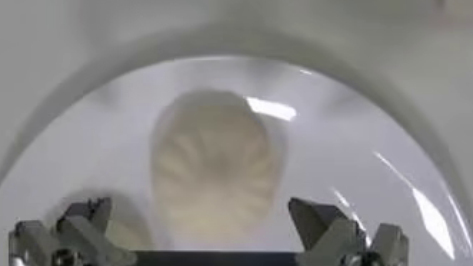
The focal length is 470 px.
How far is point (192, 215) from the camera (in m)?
0.305
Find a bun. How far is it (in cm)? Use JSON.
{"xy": [215, 163], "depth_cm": 30.5}
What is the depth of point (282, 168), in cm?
30.6
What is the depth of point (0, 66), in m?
0.322
